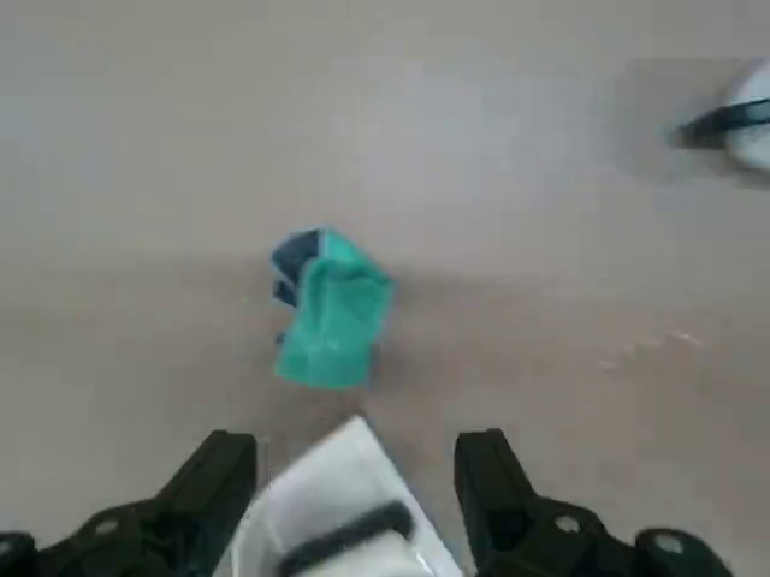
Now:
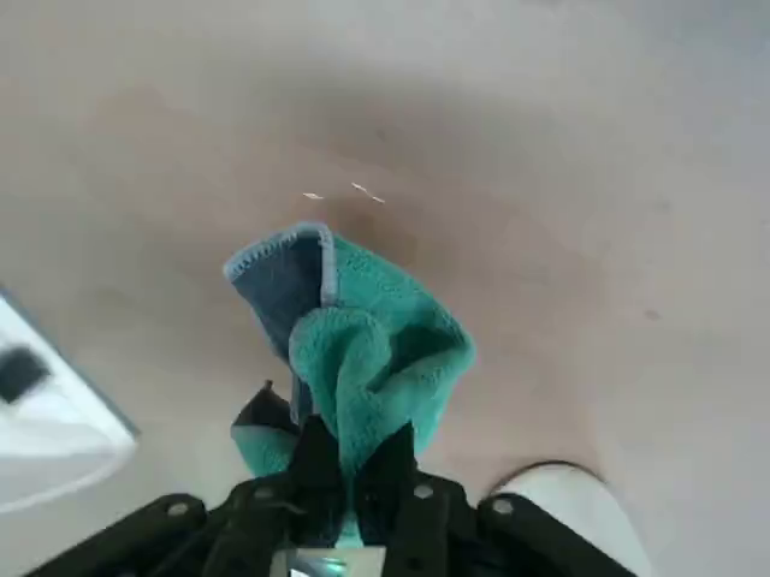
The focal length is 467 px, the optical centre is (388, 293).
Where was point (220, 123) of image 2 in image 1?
[572, 303]
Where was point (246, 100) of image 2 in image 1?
[591, 285]
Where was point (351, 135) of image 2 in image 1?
[665, 297]
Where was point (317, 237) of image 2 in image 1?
moved
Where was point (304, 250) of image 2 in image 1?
moved
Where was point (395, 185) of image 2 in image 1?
[697, 327]
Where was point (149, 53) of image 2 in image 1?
[529, 266]
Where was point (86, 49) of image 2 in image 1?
[488, 271]
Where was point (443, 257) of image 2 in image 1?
[739, 376]
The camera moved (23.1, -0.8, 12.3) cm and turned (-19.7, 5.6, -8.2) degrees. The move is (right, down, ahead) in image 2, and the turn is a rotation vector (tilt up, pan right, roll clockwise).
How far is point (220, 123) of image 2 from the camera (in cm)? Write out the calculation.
Same point in image 1: (572, 303)
Lens distortion: small
Without the rotation = (572, 303) rotated by (19.7, -5.6, 8.2) degrees = (536, 164)
Parallax in x = 536 - 220 = 316 px
Pixels from centre = 536 - 388 = 148 px
Depth = (focal length * move right - pixels from centre * move ahead) / parallax = (467 * 23.1 - 148 * 12.3) / 316 = (10787.7 - 1820.4) / 316 = 8967.3 / 316 = 28.4 cm
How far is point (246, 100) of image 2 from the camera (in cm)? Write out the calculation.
Same point in image 1: (591, 285)
Lens distortion: small
Without the rotation = (591, 285) rotated by (19.7, -5.6, 8.2) degrees = (559, 148)
Parallax in x = 559 - 246 = 313 px
Pixels from centre = 559 - 388 = 171 px
Depth = (focal length * move right - pixels from centre * move ahead) / parallax = (467 * 23.1 - 171 * 12.3) / 313 = (10787.7 - 2103.3) / 313 = 8684.4 / 313 = 27.7 cm
